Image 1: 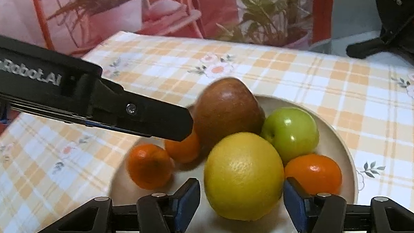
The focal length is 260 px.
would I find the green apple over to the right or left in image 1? Right
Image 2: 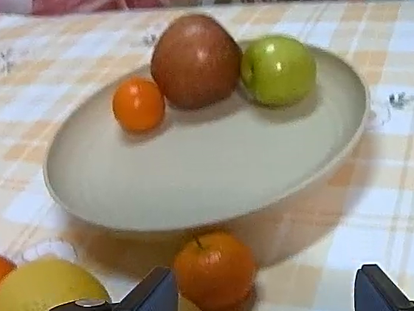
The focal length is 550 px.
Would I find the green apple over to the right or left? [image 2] Right
